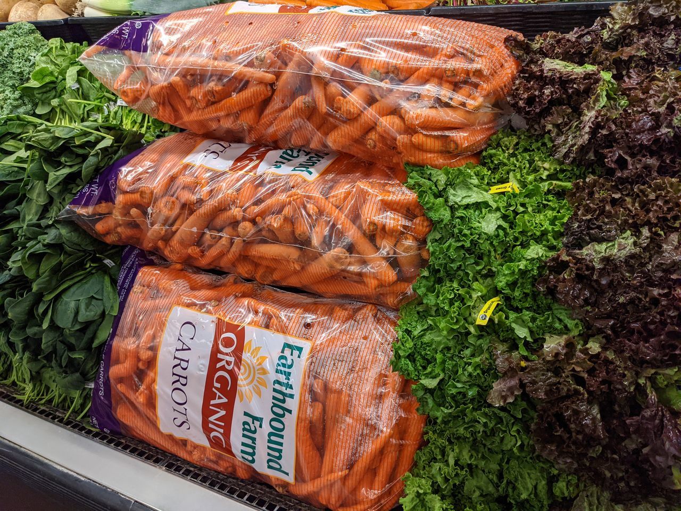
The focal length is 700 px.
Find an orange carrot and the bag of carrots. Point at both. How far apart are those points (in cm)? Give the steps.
Orange carrot: at (446, 118), depth ≈ 102.7 cm
Bag of carrots: at (265, 216), depth ≈ 111.9 cm
Offset in the image plane ≈ 30.8 cm
Depth offset = 111.9 − 102.7 = 9.2 cm
Distance = √(offset in the image plane² + depth offset²) = √(30.8² + 9.2²) = 32.1 cm
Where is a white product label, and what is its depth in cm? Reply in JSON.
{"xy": [231, 389], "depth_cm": 113.6}
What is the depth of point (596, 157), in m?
0.982
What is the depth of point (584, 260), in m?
0.902
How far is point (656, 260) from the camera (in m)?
0.869
